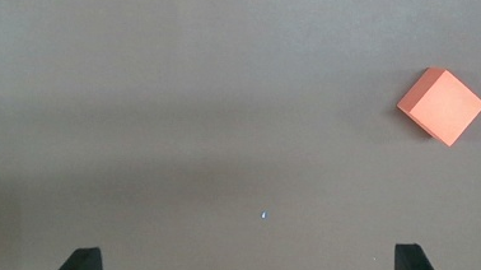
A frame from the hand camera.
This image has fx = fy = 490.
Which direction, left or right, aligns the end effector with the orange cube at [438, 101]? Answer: right
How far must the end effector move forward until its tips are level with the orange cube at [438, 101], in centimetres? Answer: 36.6
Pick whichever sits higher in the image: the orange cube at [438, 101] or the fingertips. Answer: the orange cube at [438, 101]
